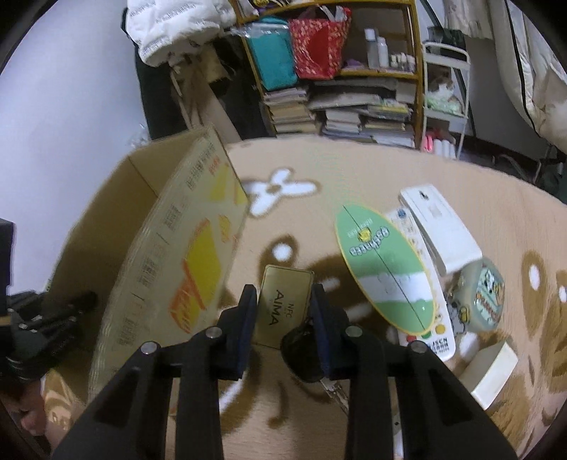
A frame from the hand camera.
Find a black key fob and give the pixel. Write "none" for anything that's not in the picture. (301, 350)
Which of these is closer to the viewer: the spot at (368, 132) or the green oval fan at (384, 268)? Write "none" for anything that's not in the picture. The green oval fan at (384, 268).
